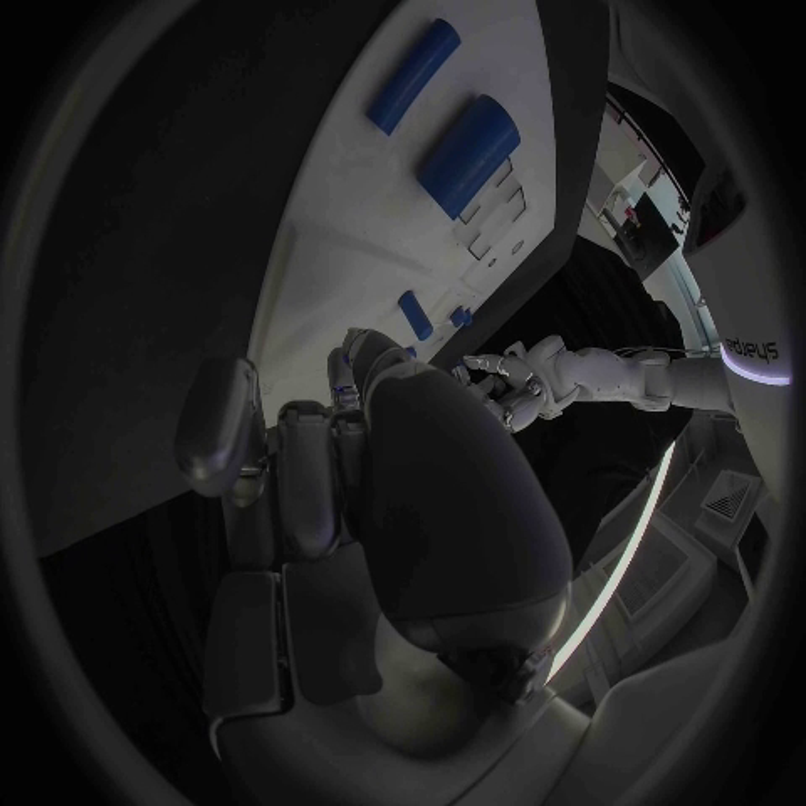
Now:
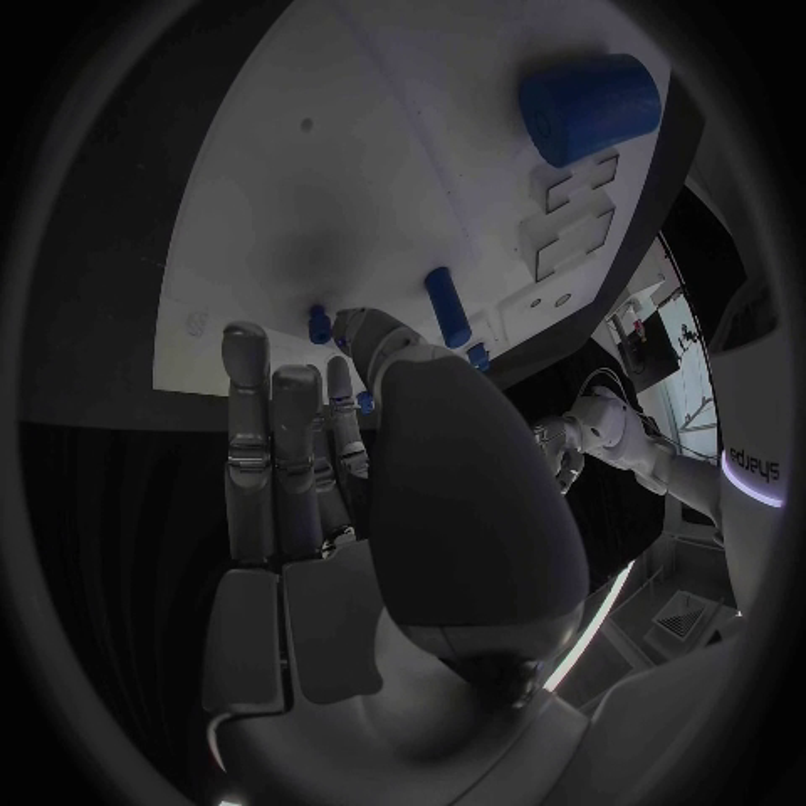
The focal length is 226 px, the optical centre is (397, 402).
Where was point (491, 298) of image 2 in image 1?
[452, 278]
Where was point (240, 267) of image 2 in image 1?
[295, 351]
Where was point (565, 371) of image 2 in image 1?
[565, 282]
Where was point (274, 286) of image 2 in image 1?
[314, 350]
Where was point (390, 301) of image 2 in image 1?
[380, 322]
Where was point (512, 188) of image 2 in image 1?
[437, 221]
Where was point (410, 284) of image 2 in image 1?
[390, 308]
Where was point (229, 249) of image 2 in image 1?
[288, 346]
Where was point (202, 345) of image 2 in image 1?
[270, 396]
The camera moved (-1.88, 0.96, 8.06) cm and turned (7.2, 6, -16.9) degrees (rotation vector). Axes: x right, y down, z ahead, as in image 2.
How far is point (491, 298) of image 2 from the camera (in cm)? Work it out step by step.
Same point in image 1: (452, 278)
Lens distortion: too large to triangulate
Estimated depth ≈ 18.5 cm
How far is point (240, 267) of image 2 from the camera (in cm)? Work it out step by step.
Same point in image 1: (295, 351)
Lens distortion: too large to triangulate
Estimated depth ≈ 7.4 cm
